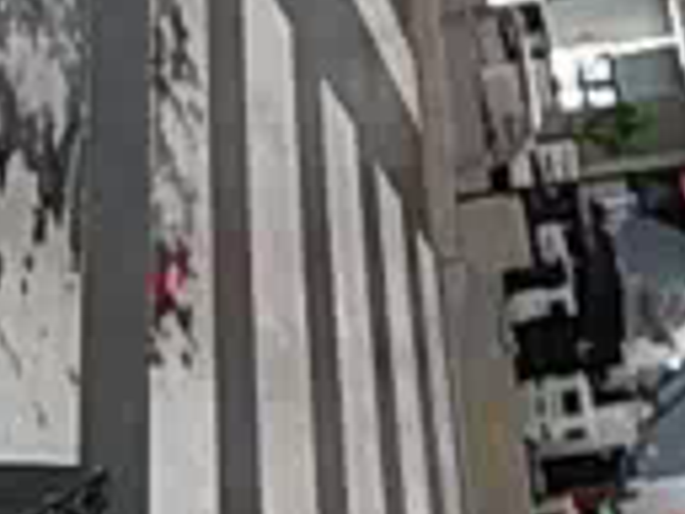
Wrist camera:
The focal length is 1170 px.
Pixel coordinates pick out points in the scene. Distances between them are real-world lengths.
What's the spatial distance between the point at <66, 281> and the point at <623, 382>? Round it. 535 centimetres
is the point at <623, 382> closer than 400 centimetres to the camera no
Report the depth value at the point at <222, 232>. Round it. 337 centimetres
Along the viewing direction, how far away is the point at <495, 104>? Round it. 745 centimetres
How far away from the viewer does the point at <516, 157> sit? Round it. 740 centimetres
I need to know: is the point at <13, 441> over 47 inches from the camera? yes
